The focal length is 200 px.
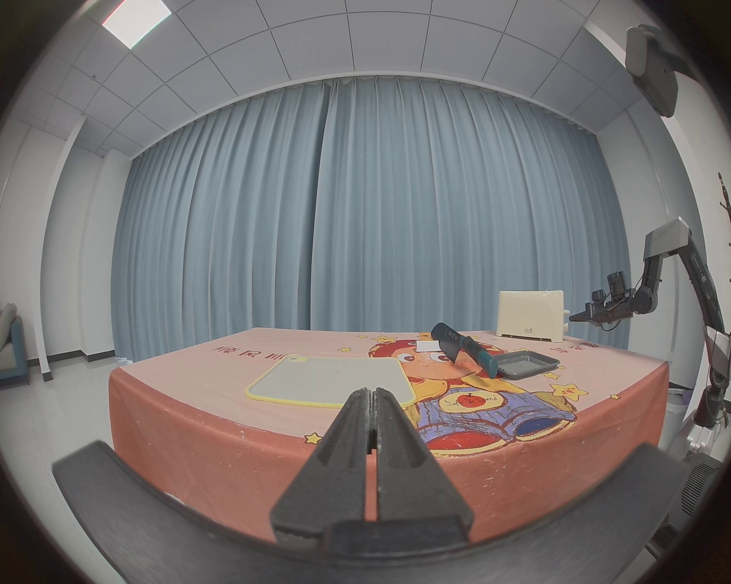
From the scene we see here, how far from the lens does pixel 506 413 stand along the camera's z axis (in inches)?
7.54

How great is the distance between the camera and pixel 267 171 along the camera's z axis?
50.26 inches

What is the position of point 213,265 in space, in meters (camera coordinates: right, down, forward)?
(-1.185, -0.214, 1.301)

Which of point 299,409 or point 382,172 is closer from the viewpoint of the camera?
point 299,409

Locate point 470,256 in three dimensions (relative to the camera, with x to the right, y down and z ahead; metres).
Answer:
(0.673, -0.227, 1.157)

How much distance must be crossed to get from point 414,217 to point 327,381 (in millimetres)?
1157

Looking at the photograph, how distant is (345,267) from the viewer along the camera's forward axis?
1211 millimetres

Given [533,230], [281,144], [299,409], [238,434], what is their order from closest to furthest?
[238,434]
[299,409]
[533,230]
[281,144]

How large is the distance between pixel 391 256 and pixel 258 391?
1.07 m

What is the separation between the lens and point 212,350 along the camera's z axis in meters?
0.42

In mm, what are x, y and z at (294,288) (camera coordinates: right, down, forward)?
(-445, -24, 1212)

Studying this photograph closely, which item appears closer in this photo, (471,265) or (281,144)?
(471,265)

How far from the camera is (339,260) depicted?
4.037ft

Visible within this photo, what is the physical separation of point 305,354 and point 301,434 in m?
0.29

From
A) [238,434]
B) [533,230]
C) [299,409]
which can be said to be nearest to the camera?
[238,434]

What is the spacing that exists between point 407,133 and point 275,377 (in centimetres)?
167.8

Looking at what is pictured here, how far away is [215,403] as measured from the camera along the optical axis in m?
0.21

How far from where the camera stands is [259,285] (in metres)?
1.27

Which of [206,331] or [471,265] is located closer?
[471,265]

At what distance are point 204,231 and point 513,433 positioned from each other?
199.6cm

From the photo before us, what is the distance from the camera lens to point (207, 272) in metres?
1.31

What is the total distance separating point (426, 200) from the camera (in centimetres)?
120.5

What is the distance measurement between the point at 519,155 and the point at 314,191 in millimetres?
1652
